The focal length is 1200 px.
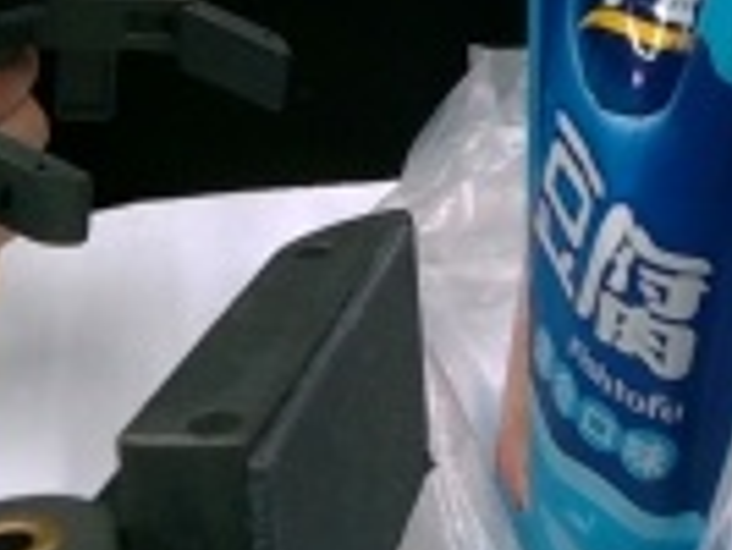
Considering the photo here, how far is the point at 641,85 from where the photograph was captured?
0.269m

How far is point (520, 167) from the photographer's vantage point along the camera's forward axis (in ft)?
1.359

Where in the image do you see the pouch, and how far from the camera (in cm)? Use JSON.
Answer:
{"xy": [696, 228], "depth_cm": 25.0}

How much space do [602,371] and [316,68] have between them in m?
1.016

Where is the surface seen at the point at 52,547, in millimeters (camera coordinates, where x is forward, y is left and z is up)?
(71, 16, -14)

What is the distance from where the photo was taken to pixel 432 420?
0.327 metres

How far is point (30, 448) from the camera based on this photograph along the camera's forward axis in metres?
0.458

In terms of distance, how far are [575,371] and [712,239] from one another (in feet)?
0.210

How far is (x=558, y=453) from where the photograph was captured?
319mm

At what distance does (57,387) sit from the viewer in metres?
0.482

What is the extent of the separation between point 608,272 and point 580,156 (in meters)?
0.033

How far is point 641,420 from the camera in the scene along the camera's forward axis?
286 mm

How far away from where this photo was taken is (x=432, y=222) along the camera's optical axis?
0.402 m

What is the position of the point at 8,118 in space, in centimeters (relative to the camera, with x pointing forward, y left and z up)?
(41.7, 10.9, 5.1)
